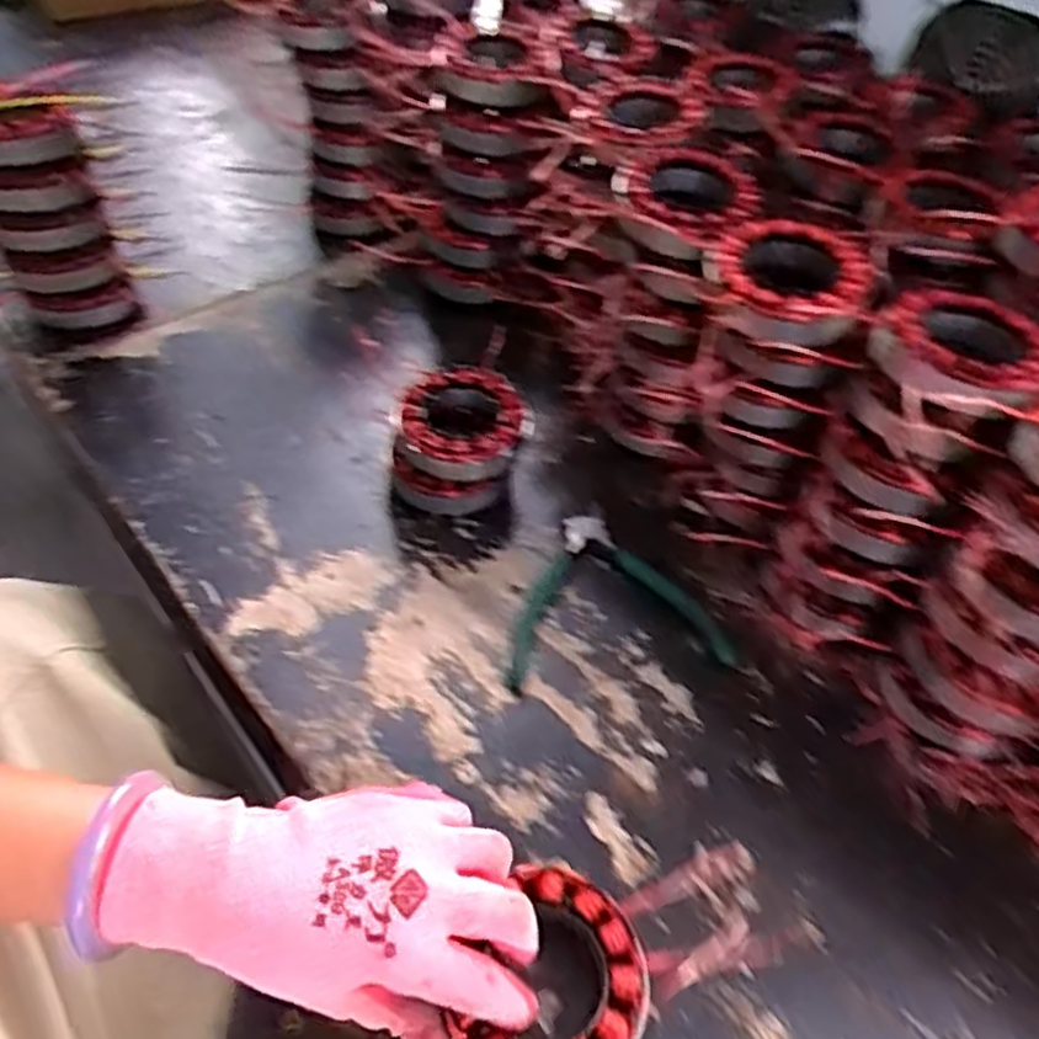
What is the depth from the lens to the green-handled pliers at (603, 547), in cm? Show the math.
Edge pixels: (506, 664), (737, 663)
Real span across the view ≈ 14.7 cm
Span in the image = √((737 − 506)² + (664 − 663)²) = 231 px
Focal length ≈ 810 px
Distance from the camera = focal length × real span / span in the image = 810 × 14.7 / 231 = 51.5 cm
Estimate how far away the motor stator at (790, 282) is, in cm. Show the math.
Edge pixels: (707, 273), (873, 273)
Real span across the view ≈ 9.5 cm
Span in the image = 873 − 707 = 166 px
Distance from the camera = focal length × real span / span in the image = 810 × 9.5 / 166 = 46.4 cm
